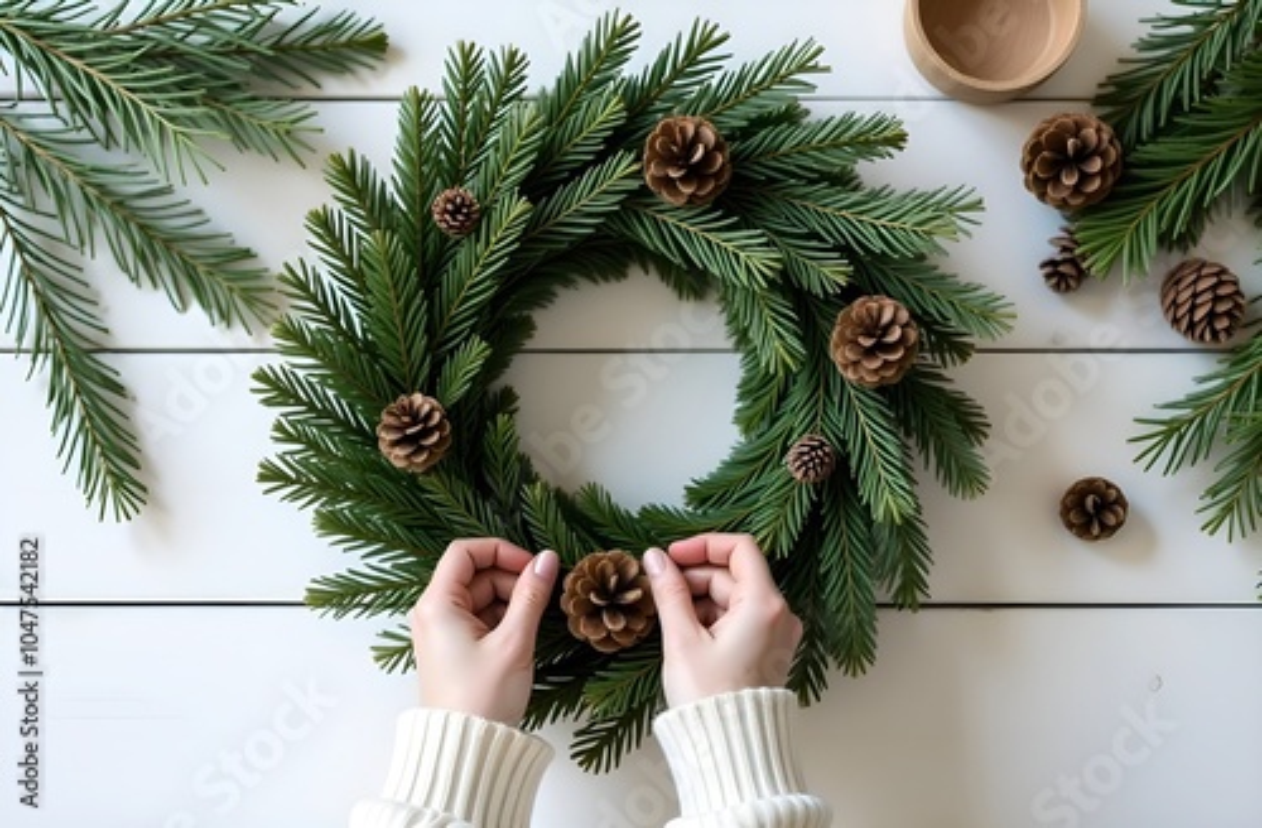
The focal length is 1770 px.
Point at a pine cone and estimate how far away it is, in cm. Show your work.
Pixel: (609, 602)
Edge pixels: (591, 554), (622, 647)
Span in pixels = √((622 − 591)² + (647 − 554)²) = 98 px
Actual span ≈ 5.6 cm
Distance = focal length × actual span / span in pixels = 1770 × 5.6 / 98 = 101.1 cm
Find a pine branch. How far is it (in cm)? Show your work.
Pixel: (866, 215)
Edge pixels: (743, 205), (970, 223)
Span in pixels = √((970 − 743)² + (223 − 205)²) = 228 px
Actual span ≈ 13.5 cm
Distance = focal length × actual span / span in pixels = 1770 × 13.5 / 228 = 104.8 cm
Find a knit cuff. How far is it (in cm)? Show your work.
Pixel: (730, 751)
Edge pixels: (670, 763), (791, 735)
Span in pixels = √((791 − 670)² + (763 − 735)²) = 124 px
Actual span ≈ 7.0 cm
Distance = focal length × actual span / span in pixels = 1770 × 7.0 / 124 = 99.9 cm
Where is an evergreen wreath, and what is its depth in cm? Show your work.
Pixel: (589, 220)
Edge pixels: (256, 379), (1005, 326)
Span in pixels = √((1005 − 256)² + (379 − 326)²) = 751 px
Actual span ≈ 45.0 cm
Distance = focal length × actual span / span in pixels = 1770 × 45.0 / 751 = 106.1 cm
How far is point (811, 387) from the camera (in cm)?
106.7
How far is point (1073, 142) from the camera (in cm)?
107.2
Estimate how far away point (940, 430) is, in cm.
107.6
